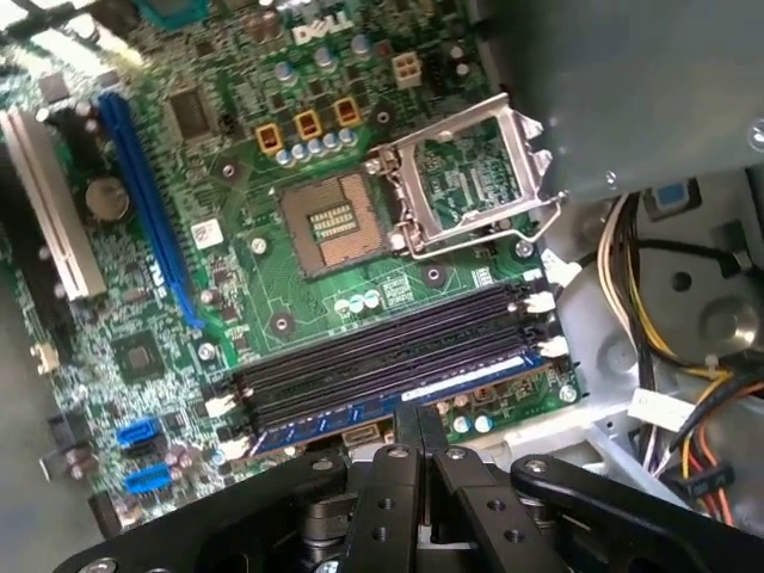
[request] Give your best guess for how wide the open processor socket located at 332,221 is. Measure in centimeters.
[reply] My estimate is 4.0 centimeters.
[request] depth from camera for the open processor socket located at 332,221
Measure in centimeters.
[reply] 21.8 centimeters.
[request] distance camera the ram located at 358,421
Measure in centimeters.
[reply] 19.4 centimeters or so.
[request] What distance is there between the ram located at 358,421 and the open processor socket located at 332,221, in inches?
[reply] Estimated: 3.6 inches.
